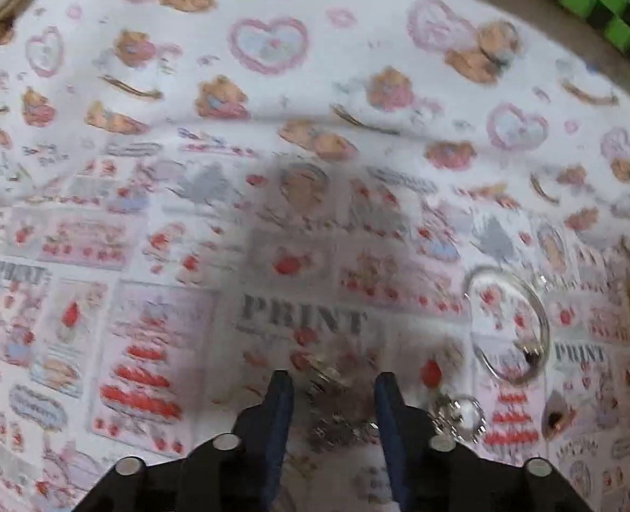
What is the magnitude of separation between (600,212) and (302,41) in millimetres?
238

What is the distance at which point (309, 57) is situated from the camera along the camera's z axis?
13.2 centimetres

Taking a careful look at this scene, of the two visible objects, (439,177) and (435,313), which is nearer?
(435,313)

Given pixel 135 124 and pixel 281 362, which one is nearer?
pixel 281 362

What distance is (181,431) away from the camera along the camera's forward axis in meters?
0.108

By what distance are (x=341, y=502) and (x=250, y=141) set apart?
192 millimetres

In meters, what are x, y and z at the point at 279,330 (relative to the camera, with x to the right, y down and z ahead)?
(-0.015, 0.031, 0.134)

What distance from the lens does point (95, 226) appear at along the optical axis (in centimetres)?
15.5

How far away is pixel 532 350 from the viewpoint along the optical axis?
14.8 centimetres

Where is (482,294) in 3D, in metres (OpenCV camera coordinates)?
(0.090, 0.019, 0.161)

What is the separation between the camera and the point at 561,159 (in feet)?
0.503

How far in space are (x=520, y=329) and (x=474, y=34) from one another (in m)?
0.153

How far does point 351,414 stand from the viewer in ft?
0.393

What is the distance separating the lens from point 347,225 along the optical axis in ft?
0.548

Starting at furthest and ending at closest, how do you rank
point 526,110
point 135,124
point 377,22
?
point 135,124, point 526,110, point 377,22

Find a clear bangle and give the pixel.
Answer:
(509,324)

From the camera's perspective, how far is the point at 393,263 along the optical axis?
15.9 cm

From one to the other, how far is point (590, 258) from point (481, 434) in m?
0.176
